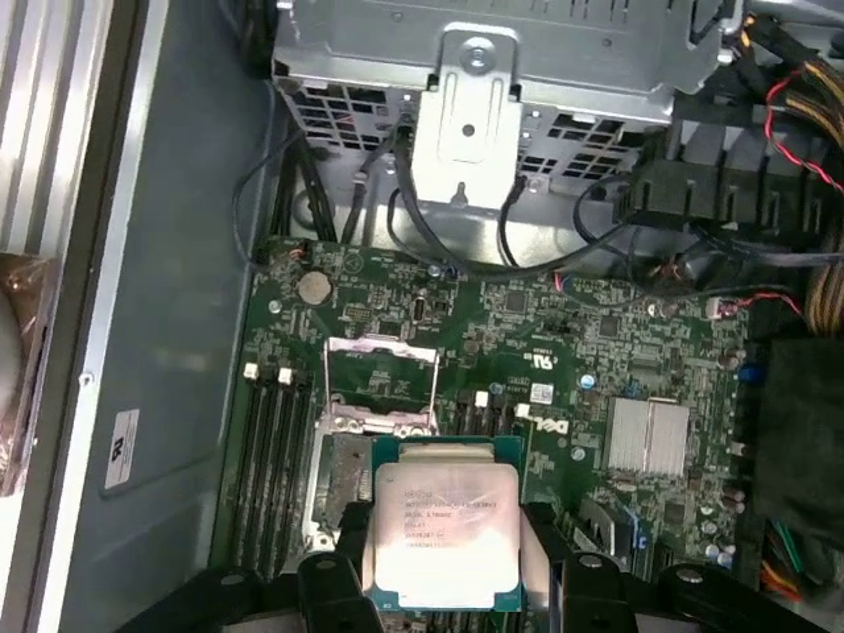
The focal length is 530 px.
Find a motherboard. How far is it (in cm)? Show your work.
Position in the image: (330, 385)
Edge pixels: (234, 401), (731, 465)
Apparent size = √((731 - 234)² + (465 - 401)²) = 501 px
True size ≈ 30.2 cm
Distance = focal length · true size / apparent size = 530 · 30.2 / 501 = 31.9 cm
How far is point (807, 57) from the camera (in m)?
0.223
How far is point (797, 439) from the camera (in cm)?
26.1
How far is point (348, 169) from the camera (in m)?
0.346
